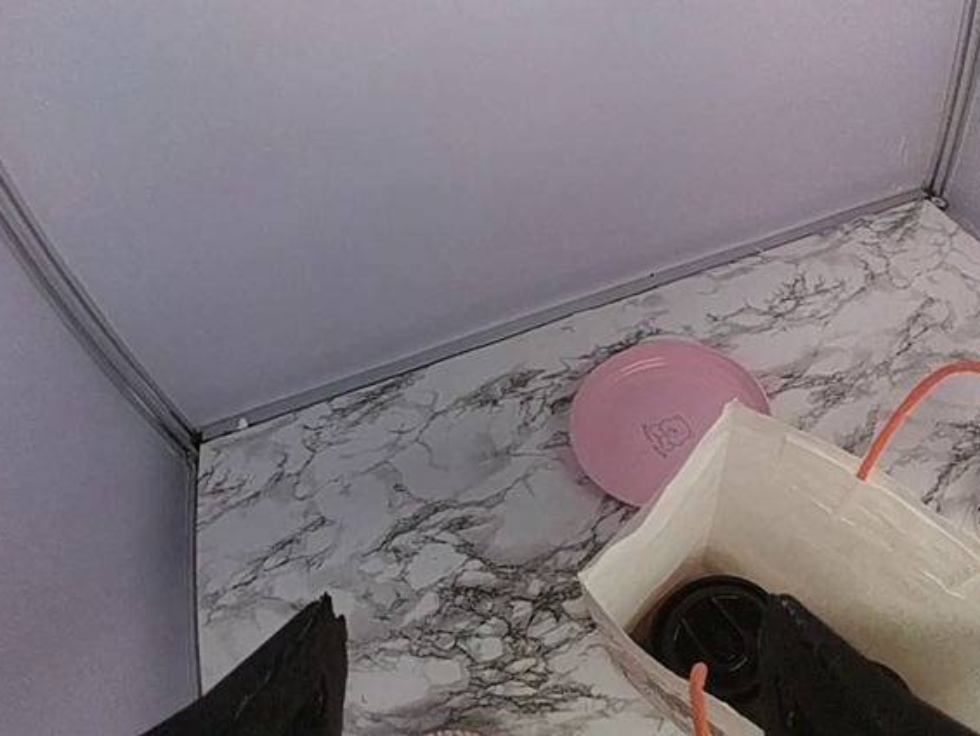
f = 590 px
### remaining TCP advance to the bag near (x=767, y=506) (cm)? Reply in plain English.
Depth-wise, along the approach, the bag near (x=767, y=506) lies in front of the fingers by 16.4cm.

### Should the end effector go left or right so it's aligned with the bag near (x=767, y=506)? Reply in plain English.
To grasp the bag near (x=767, y=506), the jaws have to slide right.

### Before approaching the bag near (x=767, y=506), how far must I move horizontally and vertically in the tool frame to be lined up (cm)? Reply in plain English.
To center the bag near (x=767, y=506) on the tool axis, the gripper moves 11.8cm to the right and 12.0cm down.

